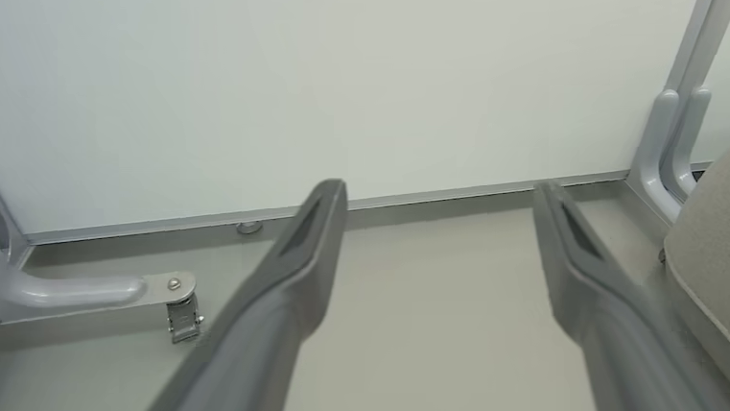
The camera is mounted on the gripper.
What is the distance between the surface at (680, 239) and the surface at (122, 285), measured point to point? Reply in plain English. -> The actual distance between the surface at (680, 239) and the surface at (122, 285) is close to 650 millimetres.
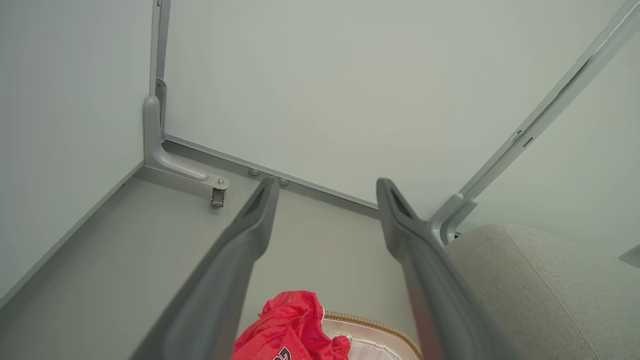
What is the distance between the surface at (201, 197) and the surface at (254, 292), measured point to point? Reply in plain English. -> The actual distance between the surface at (201, 197) and the surface at (254, 292) is close to 286 millimetres.
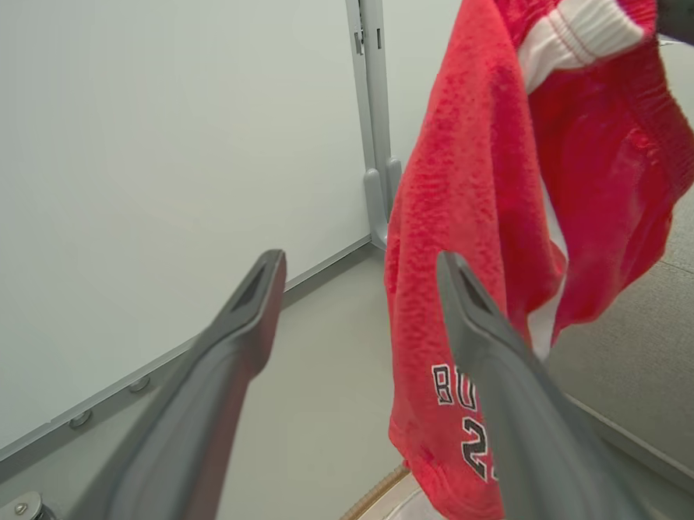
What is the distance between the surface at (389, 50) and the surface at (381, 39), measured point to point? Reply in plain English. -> The actual distance between the surface at (389, 50) and the surface at (381, 39) is close to 29 millimetres.
